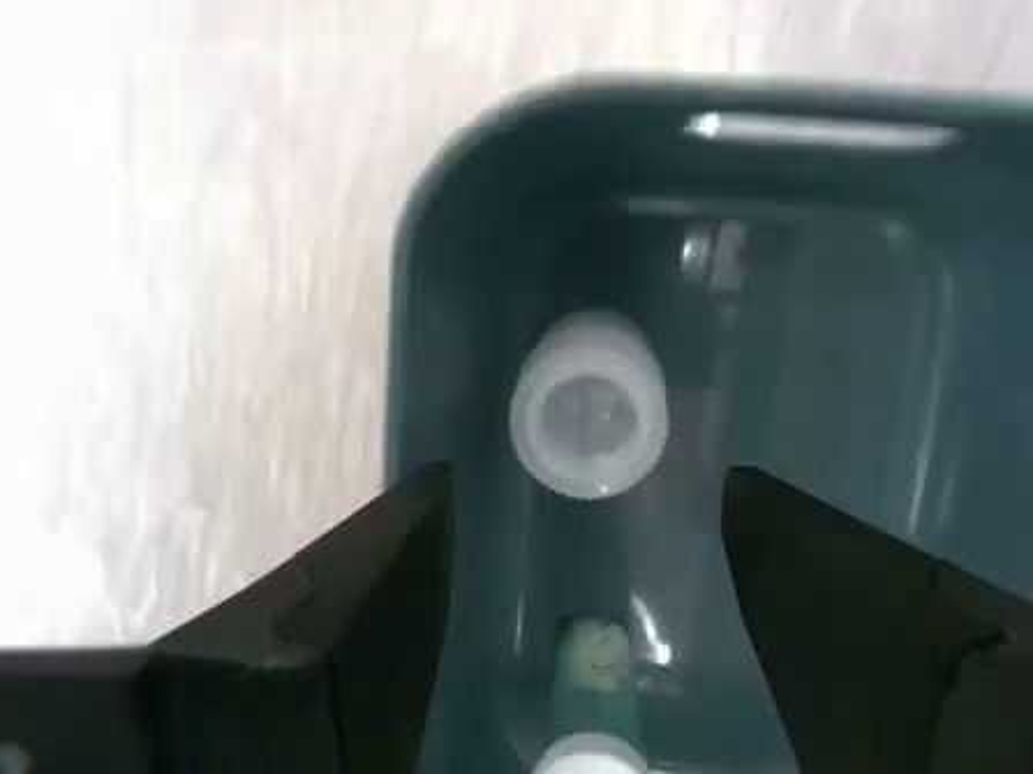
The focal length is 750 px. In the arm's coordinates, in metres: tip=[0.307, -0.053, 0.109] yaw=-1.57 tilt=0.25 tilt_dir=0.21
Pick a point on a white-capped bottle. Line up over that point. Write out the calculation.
White-capped bottle: pixel (590, 407)
Where the gripper would land: (586, 433)
Error right in the image ~ 0.000 m
Error up in the image ~ 0.005 m
Image right, in the arm's axes = (cos(yaw), sin(yaw)) = (cos(-1.57), sin(-1.57)) = (0.001, -1.000)
Image up, in the arm's axes = (-sin(yaw), cos(yaw)) = (1.000, 0.001)
Move = error right * image right + error up * image up = 0.000 * (0.001, -1.000) + 0.005 * (1.000, 0.001) = (0.005, 0.000) m
New position = tip + move = (0.307, -0.053) + (0.005, 0.000) = (0.312, -0.053) m
Distance to move = sqrt(0.005**2 + 0.000**2) = 0.005 m
Already lined up (within 0.02 m)? 0.005 < 0.02, so yes
